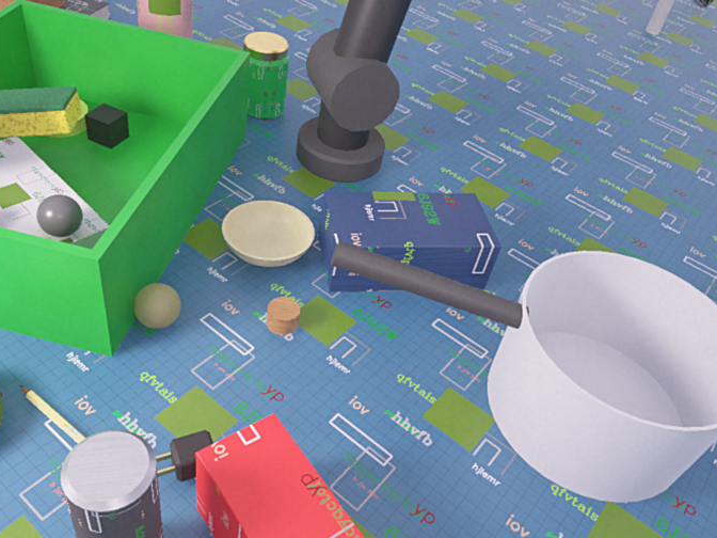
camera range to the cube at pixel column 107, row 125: 80.5 centimetres
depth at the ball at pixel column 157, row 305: 60.9 centimetres
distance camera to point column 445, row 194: 75.9 centimetres
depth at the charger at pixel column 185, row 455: 51.5 centimetres
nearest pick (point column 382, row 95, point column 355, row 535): Point column 355, row 535
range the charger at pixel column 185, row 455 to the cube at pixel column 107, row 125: 46.3 centimetres
